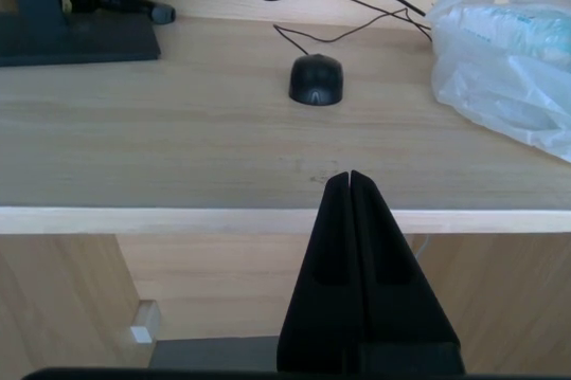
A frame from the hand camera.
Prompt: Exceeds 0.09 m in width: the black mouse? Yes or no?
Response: no

